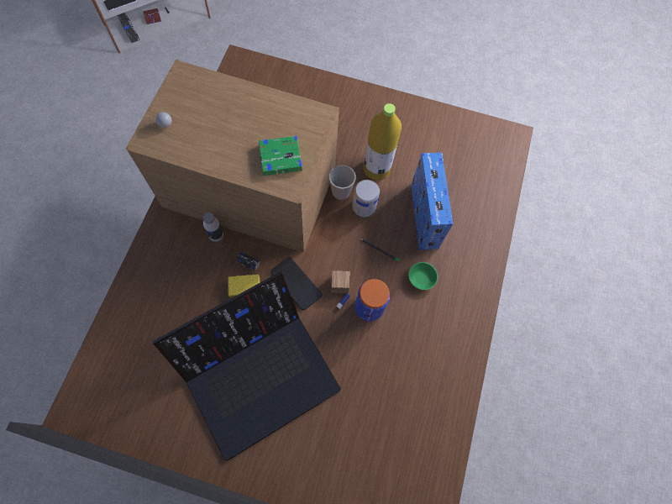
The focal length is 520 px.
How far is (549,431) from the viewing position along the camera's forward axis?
2168 mm

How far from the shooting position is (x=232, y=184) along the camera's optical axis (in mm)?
1285

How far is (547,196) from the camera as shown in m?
2.575

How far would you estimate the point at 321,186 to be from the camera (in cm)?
149.1

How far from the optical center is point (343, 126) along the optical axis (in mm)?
1732

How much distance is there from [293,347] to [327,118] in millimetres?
624

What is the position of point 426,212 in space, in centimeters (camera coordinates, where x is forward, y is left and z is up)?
(146.7, -25.4, 11.2)

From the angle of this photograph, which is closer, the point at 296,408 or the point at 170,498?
the point at 296,408

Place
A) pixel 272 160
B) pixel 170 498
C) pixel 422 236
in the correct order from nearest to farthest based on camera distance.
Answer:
pixel 272 160, pixel 422 236, pixel 170 498

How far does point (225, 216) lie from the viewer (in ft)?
4.910

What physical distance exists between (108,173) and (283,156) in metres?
1.590

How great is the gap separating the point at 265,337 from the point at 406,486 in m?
0.536

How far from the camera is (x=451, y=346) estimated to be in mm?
1475

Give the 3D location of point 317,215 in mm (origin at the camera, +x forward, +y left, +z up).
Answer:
(1594, 58, 112)

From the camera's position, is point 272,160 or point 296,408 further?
point 296,408

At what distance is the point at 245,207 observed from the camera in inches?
54.82

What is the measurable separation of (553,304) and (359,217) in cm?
124.2
